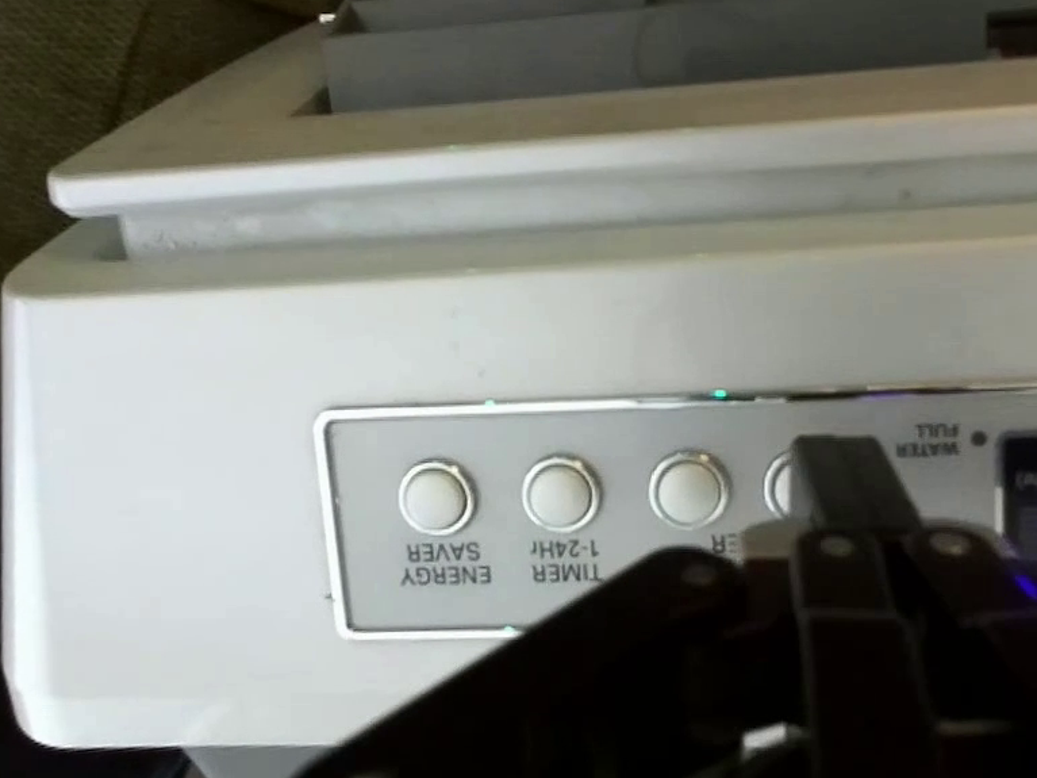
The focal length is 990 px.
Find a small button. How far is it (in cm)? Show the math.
Location: (433, 486)
Edges: (436, 460), (436, 535)
Apparent span = 535 - 460 = 75 px
Physical span ~ 1.5 cm
Distance = focal length * physical span / apparent span = 990 * 1.5 / 75 = 19.8 cm
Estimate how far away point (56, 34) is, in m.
0.32
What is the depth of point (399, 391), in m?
0.20
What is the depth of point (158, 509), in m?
0.21
